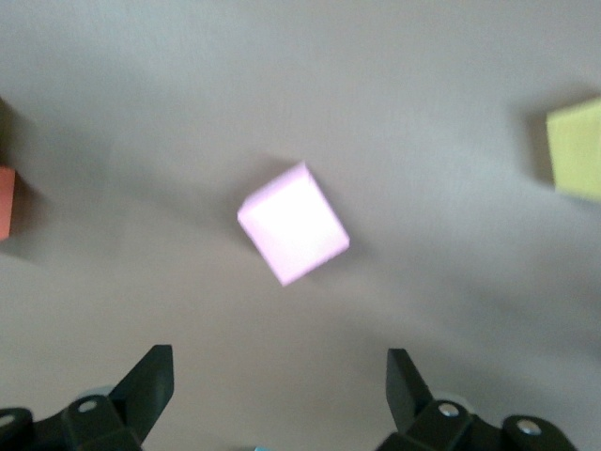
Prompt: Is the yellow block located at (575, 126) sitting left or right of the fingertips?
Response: Right

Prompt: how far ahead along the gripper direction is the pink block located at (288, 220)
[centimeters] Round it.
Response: 10 cm

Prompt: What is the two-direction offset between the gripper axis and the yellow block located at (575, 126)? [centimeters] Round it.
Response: Right 22 cm; up 13 cm

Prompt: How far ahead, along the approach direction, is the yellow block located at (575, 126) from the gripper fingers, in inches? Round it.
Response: 5 in

